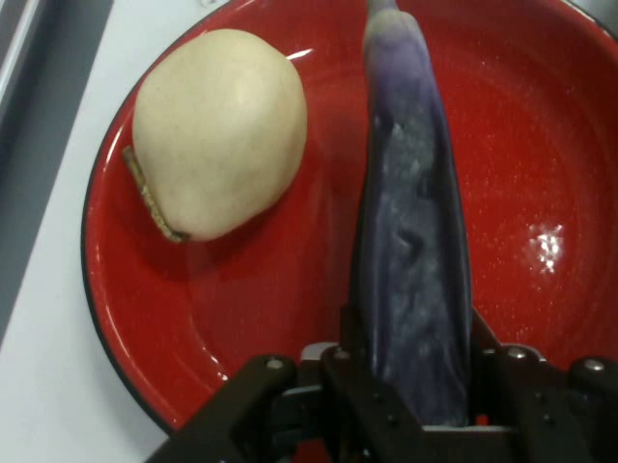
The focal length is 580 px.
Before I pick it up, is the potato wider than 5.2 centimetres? yep
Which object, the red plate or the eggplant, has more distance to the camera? the red plate
